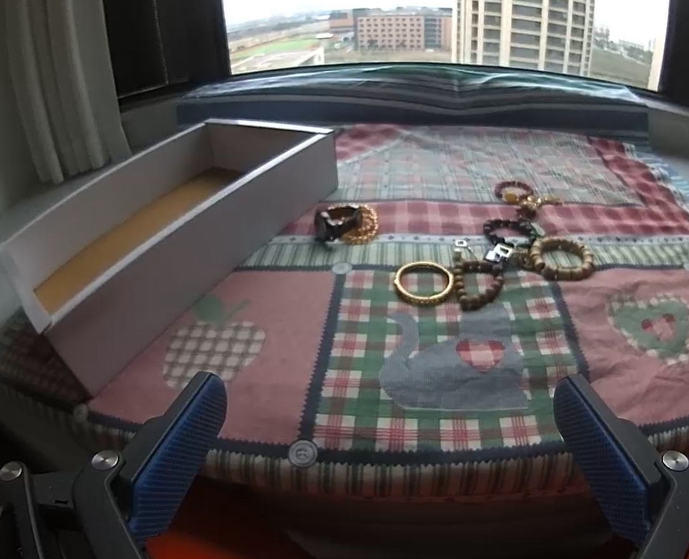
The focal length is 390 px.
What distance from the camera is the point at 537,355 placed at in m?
0.327

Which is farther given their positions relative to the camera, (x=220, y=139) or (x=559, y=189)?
(x=220, y=139)

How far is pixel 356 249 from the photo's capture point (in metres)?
0.488

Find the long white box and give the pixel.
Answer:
[169, 226]

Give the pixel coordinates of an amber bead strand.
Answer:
(368,225)

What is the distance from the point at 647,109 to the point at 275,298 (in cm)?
95.2

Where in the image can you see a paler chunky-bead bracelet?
(561, 258)

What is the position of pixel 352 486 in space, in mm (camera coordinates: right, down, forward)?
(3, 158, 269)

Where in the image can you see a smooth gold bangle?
(424, 283)

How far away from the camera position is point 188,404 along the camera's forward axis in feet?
0.304

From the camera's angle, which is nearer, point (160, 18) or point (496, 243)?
point (496, 243)

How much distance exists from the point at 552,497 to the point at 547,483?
0.024m

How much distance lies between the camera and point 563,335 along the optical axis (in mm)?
345

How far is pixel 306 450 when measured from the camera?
0.935 feet

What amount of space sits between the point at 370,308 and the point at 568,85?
2.563 ft

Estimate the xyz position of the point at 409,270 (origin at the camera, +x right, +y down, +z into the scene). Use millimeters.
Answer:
(75, -10, 447)

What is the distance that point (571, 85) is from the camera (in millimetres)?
740

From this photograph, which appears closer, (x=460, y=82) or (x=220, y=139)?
(x=220, y=139)

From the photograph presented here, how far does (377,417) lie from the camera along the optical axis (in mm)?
299

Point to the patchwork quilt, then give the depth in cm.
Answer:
[455,391], 31.2 cm

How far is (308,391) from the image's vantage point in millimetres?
325

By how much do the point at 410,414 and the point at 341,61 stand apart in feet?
3.022
